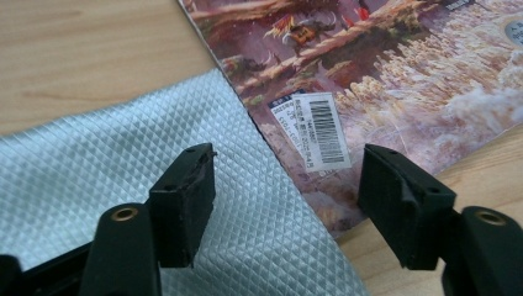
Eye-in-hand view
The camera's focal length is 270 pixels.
Need the farther of the cloth and the magazine from the camera. Reply in plain English. It would be the magazine.
how wide would u say the white barcode label at (323,146) is
In inches, please. Reply in plain English. Best guess: 0.8 inches.
How far are the white barcode label at (323,146) and the magazine at (392,73) from each other? In inches, please. Reply in plain English. It's about 2.4 inches.
